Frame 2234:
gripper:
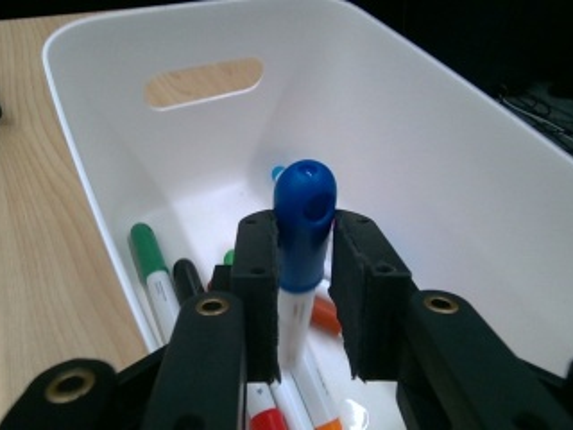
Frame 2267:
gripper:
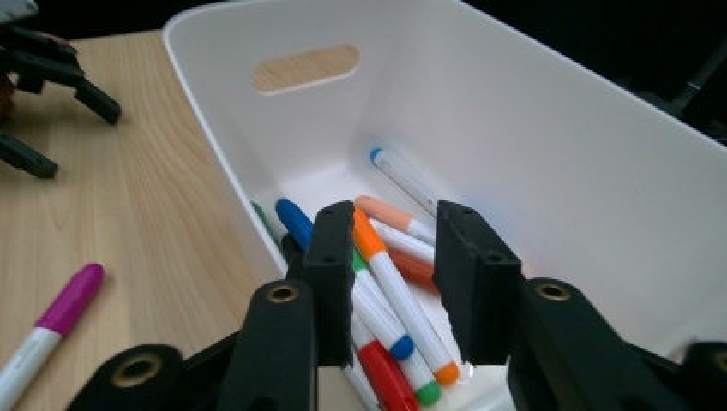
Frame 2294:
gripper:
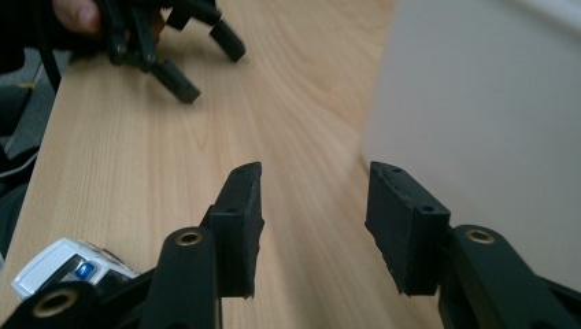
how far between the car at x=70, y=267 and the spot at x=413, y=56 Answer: 18.9 centimeters
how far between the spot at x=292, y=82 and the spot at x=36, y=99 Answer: 140.2 centimeters
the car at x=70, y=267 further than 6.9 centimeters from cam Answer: yes
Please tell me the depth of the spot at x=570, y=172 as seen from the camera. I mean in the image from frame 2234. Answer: 17.0 centimeters
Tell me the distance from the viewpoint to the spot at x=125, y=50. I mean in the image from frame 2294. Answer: 23.1 centimeters
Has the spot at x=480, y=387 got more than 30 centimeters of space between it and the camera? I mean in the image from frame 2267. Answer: no
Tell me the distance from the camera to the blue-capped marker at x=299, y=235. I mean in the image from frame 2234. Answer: 11.0 centimeters
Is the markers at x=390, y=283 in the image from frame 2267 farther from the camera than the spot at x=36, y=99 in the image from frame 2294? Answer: no
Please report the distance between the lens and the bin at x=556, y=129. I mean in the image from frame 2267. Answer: 21.3 centimeters
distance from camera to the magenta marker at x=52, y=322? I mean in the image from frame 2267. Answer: 21.4 centimeters
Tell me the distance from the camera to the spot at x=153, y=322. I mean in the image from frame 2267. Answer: 23.5 centimeters
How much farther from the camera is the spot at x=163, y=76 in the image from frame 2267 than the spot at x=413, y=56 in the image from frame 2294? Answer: 28.5 centimeters
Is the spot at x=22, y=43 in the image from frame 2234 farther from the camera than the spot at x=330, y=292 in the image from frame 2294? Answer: yes
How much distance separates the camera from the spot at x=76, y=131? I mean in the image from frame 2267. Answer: 34.9 centimeters
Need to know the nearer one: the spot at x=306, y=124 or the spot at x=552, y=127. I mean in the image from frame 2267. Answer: the spot at x=552, y=127
